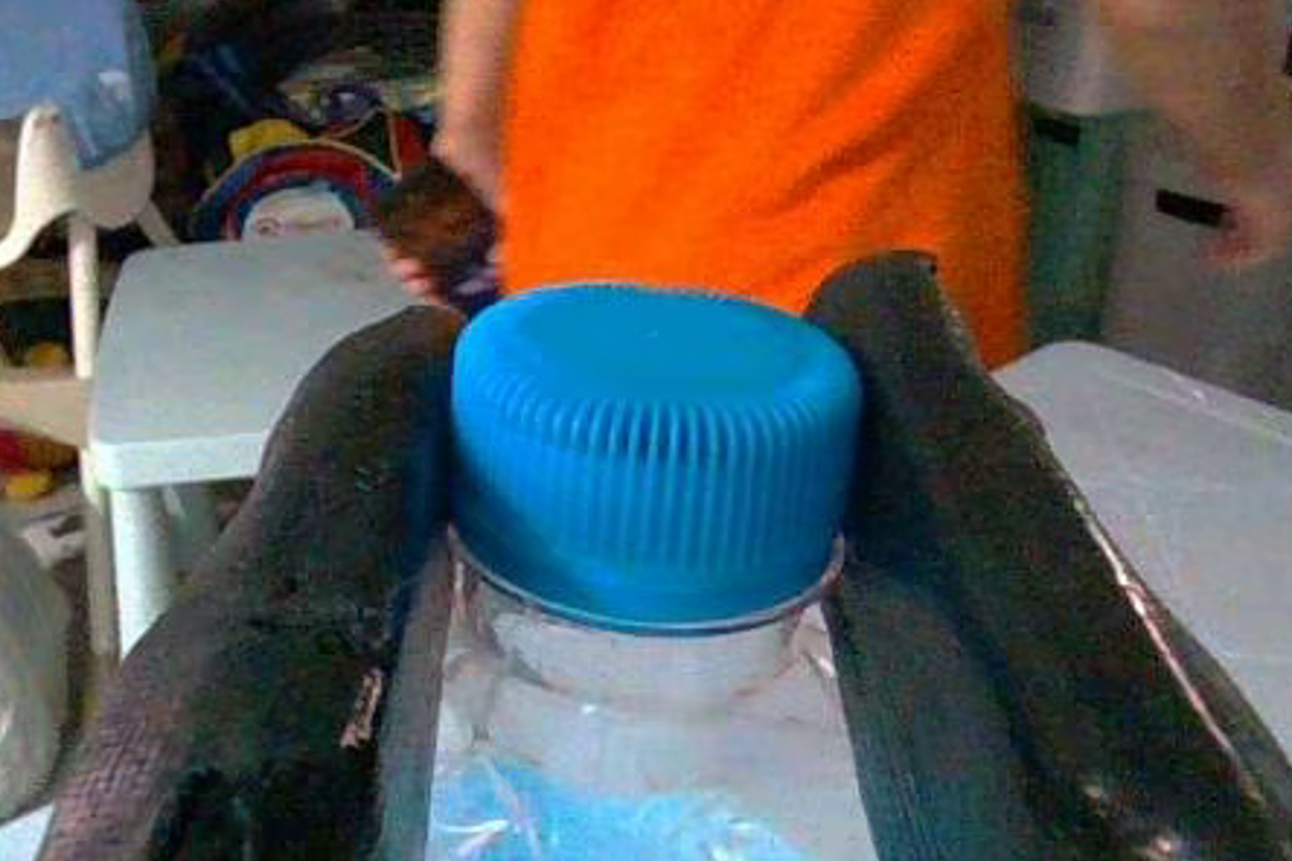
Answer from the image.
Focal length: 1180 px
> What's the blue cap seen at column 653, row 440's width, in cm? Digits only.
2.7
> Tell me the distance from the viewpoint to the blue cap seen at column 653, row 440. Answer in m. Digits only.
0.075
